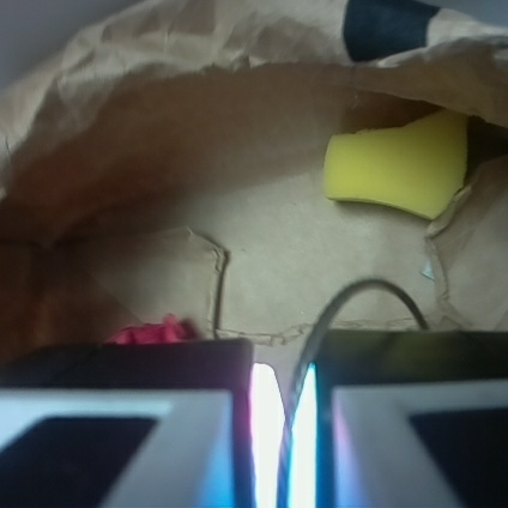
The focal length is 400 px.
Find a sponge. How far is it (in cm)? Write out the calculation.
Pixel: (398, 163)
Edges: (329, 142), (466, 170)
Size in pixels = sqrt((466 - 329)^2 + (170 - 142)^2) = 140 px
Actual size ≈ 5.2 cm
Depth = focal length * actual size / size in pixels = 400 * 5.2 / 140 = 14.9 cm
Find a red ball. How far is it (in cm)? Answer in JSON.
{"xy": [156, 330], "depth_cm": 16.1}
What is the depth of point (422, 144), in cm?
14.7
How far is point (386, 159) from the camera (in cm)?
15.0
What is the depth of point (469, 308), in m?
0.162
